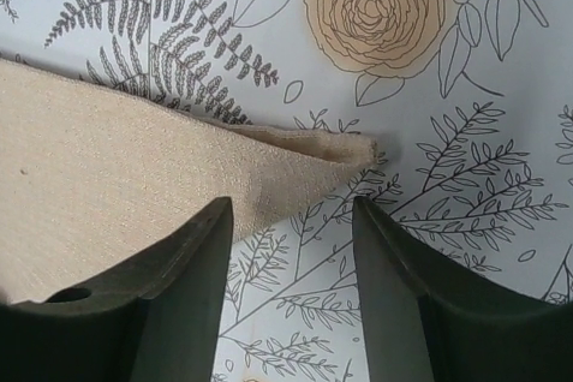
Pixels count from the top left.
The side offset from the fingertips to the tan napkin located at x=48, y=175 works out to 110 mm left.
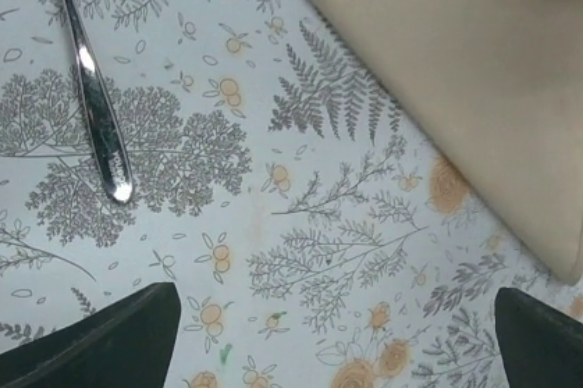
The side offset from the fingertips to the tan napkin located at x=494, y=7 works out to 122 mm right.
